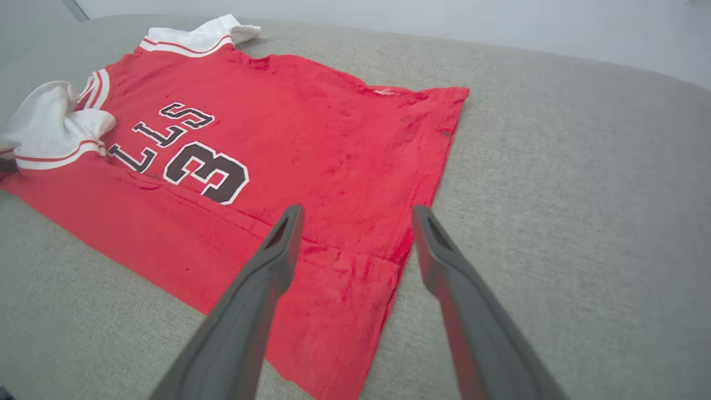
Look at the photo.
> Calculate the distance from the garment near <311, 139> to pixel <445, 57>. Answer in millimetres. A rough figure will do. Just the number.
195
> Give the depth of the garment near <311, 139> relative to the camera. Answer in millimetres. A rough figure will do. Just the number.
245
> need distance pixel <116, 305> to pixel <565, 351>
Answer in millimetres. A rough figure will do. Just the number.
303
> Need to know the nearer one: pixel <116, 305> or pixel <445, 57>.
pixel <116, 305>
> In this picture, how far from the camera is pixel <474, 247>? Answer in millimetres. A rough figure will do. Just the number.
185
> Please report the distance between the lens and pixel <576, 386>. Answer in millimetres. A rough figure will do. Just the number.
143
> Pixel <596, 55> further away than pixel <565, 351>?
yes
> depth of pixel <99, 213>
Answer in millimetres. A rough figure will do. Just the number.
228
